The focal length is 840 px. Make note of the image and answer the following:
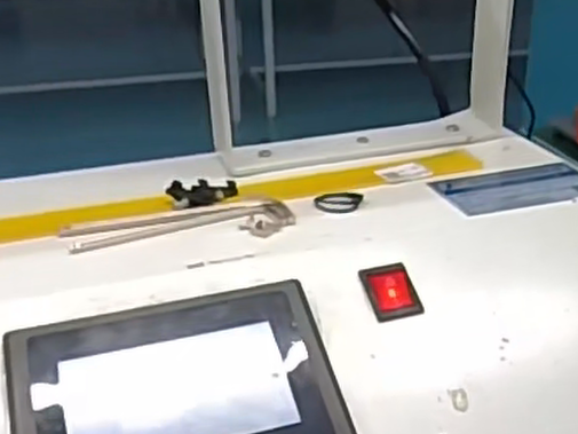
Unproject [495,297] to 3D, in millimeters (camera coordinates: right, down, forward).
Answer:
(107, 41, 428)

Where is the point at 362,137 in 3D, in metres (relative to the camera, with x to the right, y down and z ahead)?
(0.051, -0.054, 0.577)

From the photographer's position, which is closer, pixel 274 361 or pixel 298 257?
pixel 274 361

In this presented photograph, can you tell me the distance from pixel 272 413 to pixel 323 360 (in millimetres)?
38

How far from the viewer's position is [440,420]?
37.9cm

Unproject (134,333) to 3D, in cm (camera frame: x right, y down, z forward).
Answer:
(-7.0, 5.3, 39.0)

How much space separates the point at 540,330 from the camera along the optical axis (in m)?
0.41

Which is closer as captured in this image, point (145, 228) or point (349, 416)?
point (349, 416)

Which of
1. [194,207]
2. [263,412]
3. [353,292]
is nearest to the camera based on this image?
[263,412]

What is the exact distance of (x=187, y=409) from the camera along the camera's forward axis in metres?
0.37

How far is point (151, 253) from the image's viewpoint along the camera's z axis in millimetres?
439

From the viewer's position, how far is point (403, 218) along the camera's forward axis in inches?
18.45

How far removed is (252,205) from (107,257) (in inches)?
3.49

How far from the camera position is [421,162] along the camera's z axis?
539 mm

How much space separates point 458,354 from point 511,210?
0.352 feet

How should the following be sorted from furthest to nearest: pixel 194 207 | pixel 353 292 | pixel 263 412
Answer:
pixel 194 207, pixel 353 292, pixel 263 412

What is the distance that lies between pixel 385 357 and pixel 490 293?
7.0 centimetres

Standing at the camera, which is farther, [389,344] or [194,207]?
[194,207]

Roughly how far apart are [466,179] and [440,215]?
56 millimetres

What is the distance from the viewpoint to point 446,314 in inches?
16.53

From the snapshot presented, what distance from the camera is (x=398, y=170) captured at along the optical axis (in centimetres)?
52.8

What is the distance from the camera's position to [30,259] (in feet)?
1.44

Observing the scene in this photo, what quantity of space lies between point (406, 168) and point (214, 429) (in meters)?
0.23
